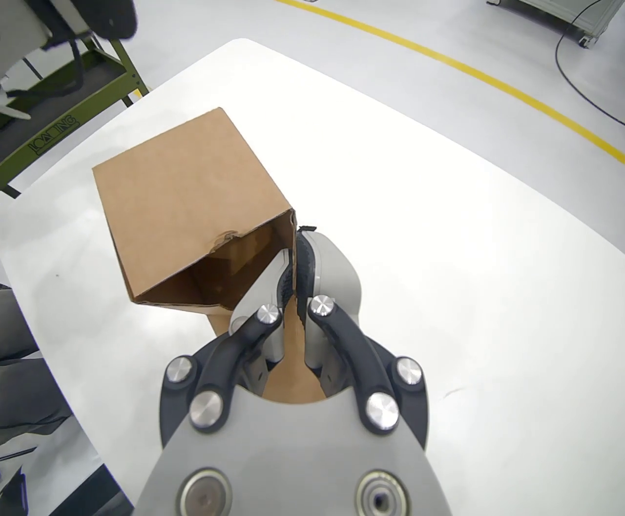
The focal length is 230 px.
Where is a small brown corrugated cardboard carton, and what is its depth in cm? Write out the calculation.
Location: (198, 219)
Edge pixels: (121, 267), (279, 190)
Size in pixels = √((279 - 121)² + (267 - 190)²) = 176 px
True size ≈ 7.7 cm
Depth = focal length × true size / size in pixels = 230 × 7.7 / 176 = 10.1 cm
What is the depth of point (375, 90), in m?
1.355
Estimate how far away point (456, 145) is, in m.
0.335
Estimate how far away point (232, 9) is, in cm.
190.5
